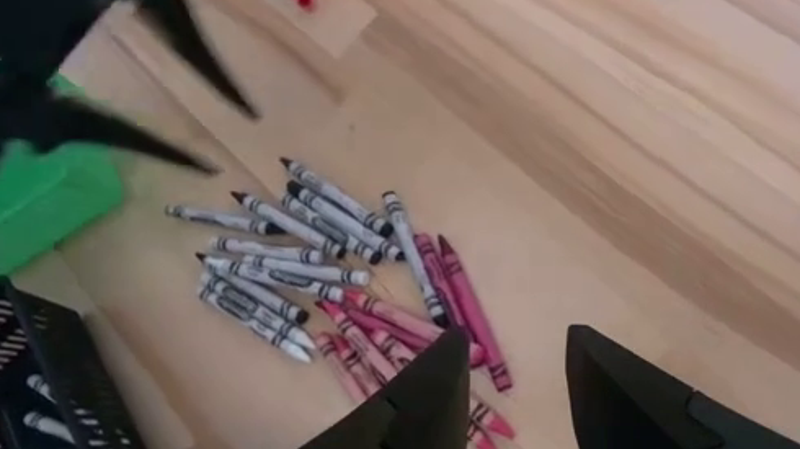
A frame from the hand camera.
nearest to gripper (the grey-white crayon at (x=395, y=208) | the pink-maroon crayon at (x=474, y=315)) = pink-maroon crayon
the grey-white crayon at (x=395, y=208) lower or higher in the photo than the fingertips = higher
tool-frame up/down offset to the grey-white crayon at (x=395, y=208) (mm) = down: 28
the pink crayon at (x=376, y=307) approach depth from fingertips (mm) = 172
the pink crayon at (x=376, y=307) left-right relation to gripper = left
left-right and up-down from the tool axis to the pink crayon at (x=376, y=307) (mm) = left: 65, down: 77
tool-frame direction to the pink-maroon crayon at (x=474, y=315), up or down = down
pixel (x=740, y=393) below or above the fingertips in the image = below
